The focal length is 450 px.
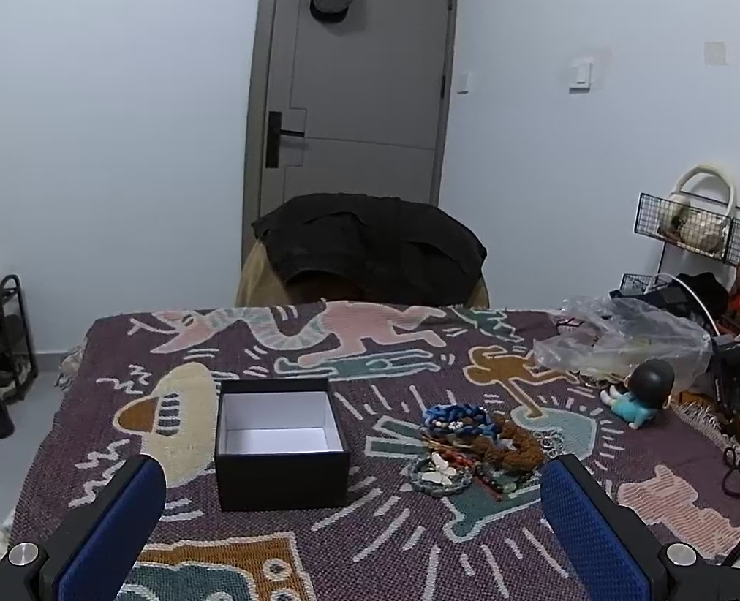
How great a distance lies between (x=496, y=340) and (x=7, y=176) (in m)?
1.907

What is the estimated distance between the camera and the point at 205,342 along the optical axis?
0.600 meters

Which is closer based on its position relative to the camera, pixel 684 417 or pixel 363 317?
pixel 684 417

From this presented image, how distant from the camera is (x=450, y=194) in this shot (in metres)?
1.987

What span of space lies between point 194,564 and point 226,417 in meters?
0.156

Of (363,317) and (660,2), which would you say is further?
(660,2)

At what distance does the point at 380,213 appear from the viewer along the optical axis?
0.962 metres

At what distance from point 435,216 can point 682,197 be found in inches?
23.58

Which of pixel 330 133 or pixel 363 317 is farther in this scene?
pixel 330 133

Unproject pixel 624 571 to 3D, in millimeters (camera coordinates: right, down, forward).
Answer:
(50, 51, 65)

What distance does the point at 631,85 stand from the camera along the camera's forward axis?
99.4cm

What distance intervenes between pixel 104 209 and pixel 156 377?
4.749ft

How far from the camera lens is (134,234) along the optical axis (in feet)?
5.488

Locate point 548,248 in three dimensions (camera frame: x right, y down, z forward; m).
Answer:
(0.588, -0.173, 1.395)

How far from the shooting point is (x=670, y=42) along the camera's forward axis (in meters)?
0.834

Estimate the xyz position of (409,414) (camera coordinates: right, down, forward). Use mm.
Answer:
(44, 126, 490)

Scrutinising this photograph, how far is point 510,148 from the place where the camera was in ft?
5.101

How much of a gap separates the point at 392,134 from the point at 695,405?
1699 mm

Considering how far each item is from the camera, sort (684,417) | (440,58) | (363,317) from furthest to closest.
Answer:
1. (440,58)
2. (363,317)
3. (684,417)

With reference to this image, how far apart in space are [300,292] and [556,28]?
1.242 m

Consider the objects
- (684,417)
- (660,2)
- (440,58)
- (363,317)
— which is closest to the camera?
(684,417)

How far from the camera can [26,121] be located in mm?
1323

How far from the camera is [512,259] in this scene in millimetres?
1591
